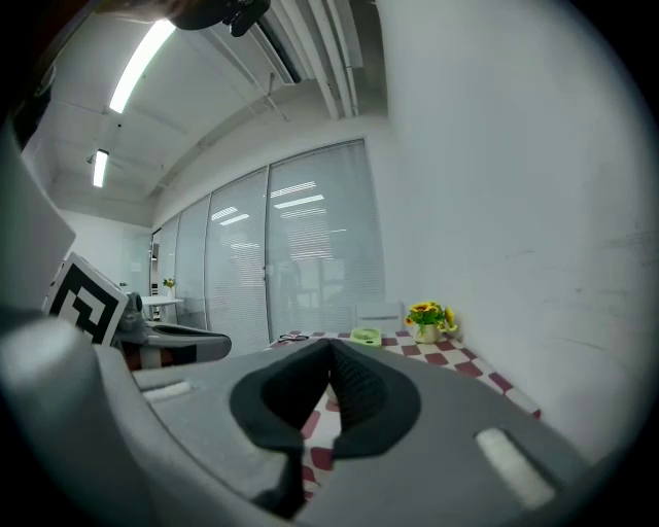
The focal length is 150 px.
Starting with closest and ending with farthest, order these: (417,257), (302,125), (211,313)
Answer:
(417,257), (302,125), (211,313)

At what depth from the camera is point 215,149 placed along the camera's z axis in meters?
1.90

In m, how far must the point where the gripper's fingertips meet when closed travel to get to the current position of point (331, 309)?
1.16

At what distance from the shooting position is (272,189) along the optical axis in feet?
4.87

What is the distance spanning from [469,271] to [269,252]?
1.47 metres

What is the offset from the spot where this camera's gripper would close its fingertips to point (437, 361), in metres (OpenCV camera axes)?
(0.332, 0.250, 0.273)

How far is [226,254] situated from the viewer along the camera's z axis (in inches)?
62.83

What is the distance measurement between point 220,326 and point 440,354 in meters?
2.11

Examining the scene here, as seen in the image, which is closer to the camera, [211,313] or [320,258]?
[320,258]

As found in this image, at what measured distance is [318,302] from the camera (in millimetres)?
1259

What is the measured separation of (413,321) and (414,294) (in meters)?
0.60

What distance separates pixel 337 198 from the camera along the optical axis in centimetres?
128.0

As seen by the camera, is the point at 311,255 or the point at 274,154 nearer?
the point at 311,255

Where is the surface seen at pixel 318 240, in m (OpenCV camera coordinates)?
(-0.113, -0.199, 1.297)

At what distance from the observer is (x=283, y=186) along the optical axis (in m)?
1.45

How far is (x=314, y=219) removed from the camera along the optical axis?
1322 millimetres

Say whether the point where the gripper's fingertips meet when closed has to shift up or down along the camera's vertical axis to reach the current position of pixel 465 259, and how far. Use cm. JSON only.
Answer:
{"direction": "up", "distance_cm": 6.7}

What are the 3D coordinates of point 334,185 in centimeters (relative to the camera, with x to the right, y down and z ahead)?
(1.9, -69.7, 129.8)

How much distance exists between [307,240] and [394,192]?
2.705 feet

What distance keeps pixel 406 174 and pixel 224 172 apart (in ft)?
7.40

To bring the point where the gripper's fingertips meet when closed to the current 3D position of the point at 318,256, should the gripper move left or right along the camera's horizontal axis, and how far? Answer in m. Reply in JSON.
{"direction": "left", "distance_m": 0.104}

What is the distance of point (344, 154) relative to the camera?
1.29 m

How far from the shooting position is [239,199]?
1612mm

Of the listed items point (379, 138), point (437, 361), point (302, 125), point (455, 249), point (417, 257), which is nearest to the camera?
point (437, 361)

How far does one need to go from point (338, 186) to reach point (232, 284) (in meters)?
1.49

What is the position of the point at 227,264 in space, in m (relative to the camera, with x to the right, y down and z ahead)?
(-1.199, 0.001, 1.581)

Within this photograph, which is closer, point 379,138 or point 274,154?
point 379,138
